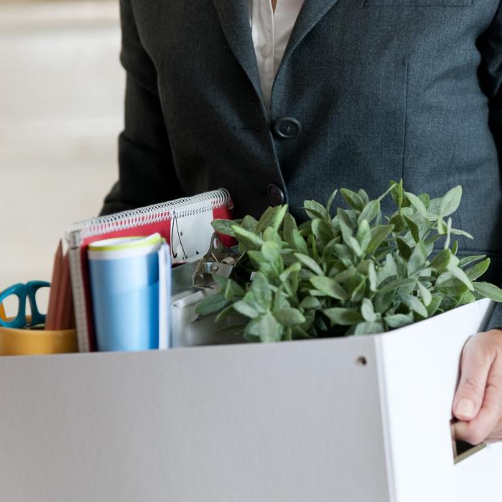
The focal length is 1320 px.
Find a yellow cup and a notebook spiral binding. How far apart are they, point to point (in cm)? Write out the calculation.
Yellow cup: at (33, 342), depth ≈ 108.7 cm
Notebook spiral binding: at (125, 224), depth ≈ 112.0 cm
Difference across the image ≈ 12.0 cm
Depth difference = 112.0 − 108.7 = 3.3 cm
Distance = √(difference across the image² + depth difference²) = √(12.0² + 3.3²) = 12.4 cm
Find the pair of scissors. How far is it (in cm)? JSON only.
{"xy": [23, 297], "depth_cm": 113.0}
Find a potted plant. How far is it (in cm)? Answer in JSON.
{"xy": [346, 268], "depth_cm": 109.0}
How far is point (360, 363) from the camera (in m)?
1.001
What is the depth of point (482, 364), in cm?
113.5
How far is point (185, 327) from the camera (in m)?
1.111
